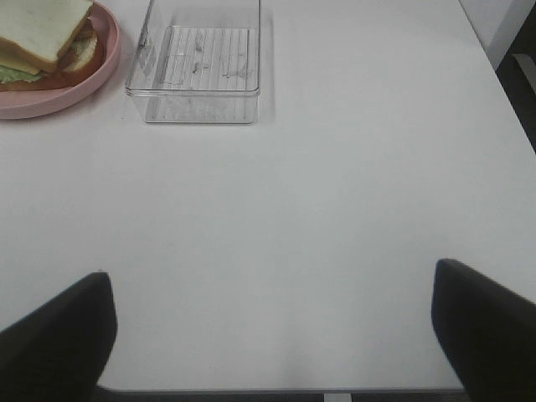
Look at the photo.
[request] Checking alignment with the plate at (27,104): does the arm go left or right?
[reply] left
[request] What distance along the pointing axis separates the jaws from the plate?
[reply] approximately 32.9 centimetres
